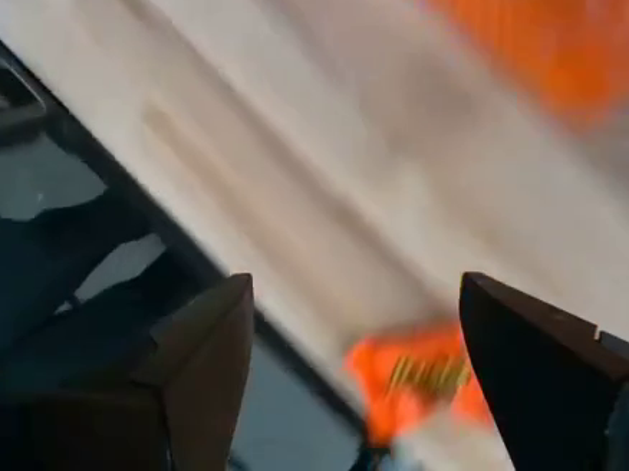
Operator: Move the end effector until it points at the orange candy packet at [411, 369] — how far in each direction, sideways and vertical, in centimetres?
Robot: 3.6 centimeters to the right, 10.3 centimeters down
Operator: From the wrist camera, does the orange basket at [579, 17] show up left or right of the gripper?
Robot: Right
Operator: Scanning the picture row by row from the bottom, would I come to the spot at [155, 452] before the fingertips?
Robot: Yes
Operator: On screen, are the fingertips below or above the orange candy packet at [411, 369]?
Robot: Above
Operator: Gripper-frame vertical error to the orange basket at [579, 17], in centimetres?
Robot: 6.3 centimeters up
